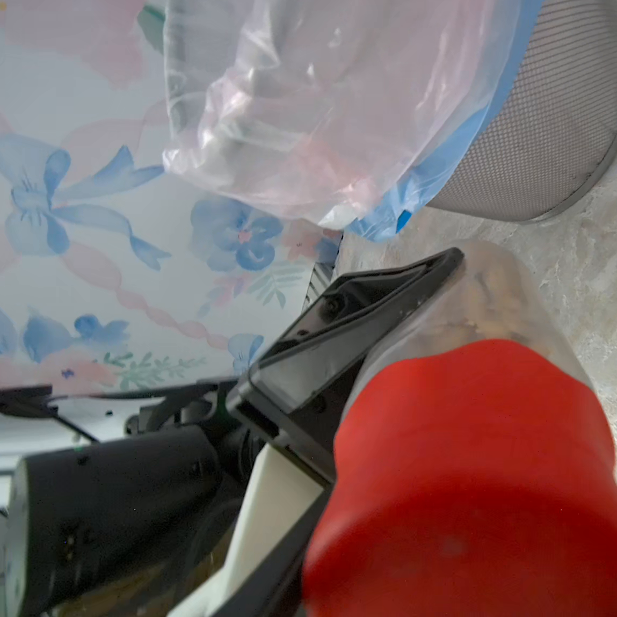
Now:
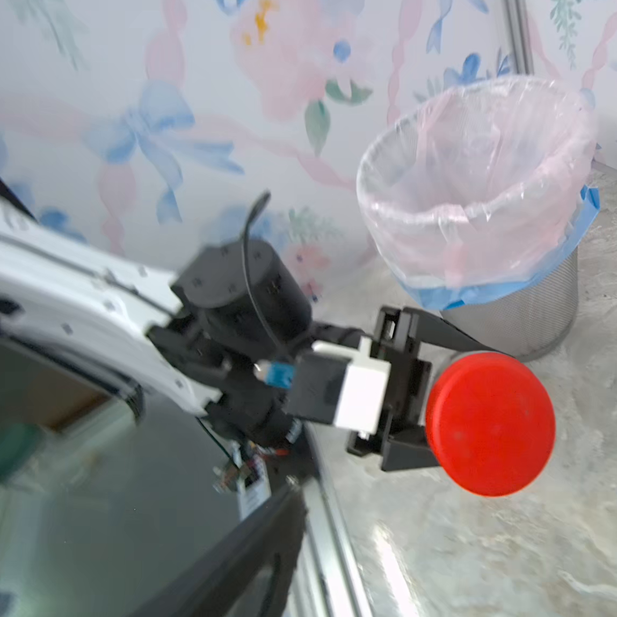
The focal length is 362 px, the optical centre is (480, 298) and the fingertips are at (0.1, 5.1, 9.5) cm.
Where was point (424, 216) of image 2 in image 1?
[201, 140]
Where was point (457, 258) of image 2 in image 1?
[327, 160]
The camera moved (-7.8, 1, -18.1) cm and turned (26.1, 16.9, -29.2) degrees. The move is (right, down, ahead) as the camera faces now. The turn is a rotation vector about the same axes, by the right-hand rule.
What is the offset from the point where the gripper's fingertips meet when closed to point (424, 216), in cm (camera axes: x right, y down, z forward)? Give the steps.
Same point in image 1: (201, 140)
Lens distortion: small
Corrected for the turn = (201, 140) rotated by (-26.1, -16.9, 29.2) degrees = (157, 144)
Parallax in x = 157 - 424 = -267 px
Pixels from centre = 157 - 480 = -323 px
Depth = (focal length · move right - pixels from centre · move ahead) / parallax = (362 · (-7.8) - (-323) · (-18.1)) / (-267) = (-2823.6 - 5846.3) / (-267) = -8669.9 / (-267) = 32.5 cm
Right of the camera ≈ -5.1 cm
Down from the camera ≈ -6.9 cm
From the fingertips = (right, down, depth) - fingertips = (-5.1, -6.9, 32.5) - (0.1, 5.1, 9.5) = (-5.2, -12.0, 23.0) cm
Between the fingers? no
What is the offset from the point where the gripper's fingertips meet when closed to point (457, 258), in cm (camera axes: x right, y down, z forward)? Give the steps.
Same point in image 1: (327, 160)
Lens distortion: small
Corrected for the turn = (327, 160) rotated by (-26.1, -16.9, 29.2) degrees = (266, 233)
Parallax in x = 266 - 457 = -191 px
Pixels from centre = 266 - 480 = -214 px
Depth = (focal length · move right - pixels from centre · move ahead) / parallax = (362 · (-7.8) - (-214) · (-18.1)) / (-191) = (-2823.6 - 3873.4) / (-191) = -6697 / (-191) = 35.1 cm
Right of the camera ≈ -2.3 cm
Down from the camera ≈ -3.7 cm
From the fingertips = (right, down, depth) - fingertips = (-2.3, -3.7, 35.1) - (0.1, 5.1, 9.5) = (-2.4, -8.8, 25.6) cm
Between the fingers? no
